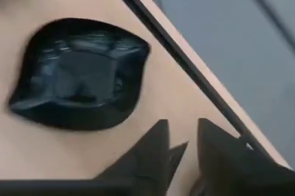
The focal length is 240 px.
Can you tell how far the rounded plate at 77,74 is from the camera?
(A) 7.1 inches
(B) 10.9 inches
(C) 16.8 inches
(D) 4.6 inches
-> A
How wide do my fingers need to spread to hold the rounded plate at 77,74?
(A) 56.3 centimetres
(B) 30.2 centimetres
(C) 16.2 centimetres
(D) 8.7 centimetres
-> D
